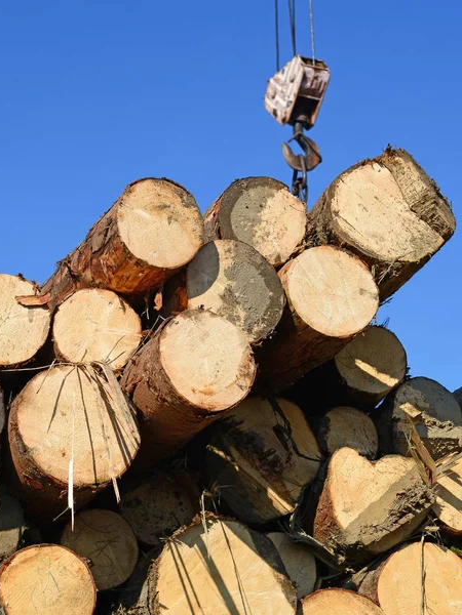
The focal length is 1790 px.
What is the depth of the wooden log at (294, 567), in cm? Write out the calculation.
Edges: (272, 532), (304, 597)
True span ≈ 40.9 cm
Span in the image = √((304 − 272)² + (597 − 532)²) = 72 px
Depth = focal length × true span / span in the image = 1790 × 40.9 / 72 = 1016.8 cm
